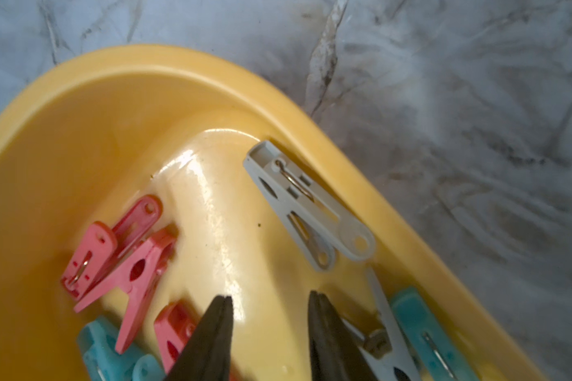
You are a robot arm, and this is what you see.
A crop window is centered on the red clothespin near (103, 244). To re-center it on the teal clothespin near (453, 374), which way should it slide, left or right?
right
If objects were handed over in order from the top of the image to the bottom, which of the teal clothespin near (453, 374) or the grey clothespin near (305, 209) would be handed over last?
the teal clothespin
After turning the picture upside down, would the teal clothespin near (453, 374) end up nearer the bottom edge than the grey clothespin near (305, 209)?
no
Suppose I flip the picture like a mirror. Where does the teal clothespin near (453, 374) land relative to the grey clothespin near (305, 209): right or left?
left
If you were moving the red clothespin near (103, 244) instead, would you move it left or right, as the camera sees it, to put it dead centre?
right
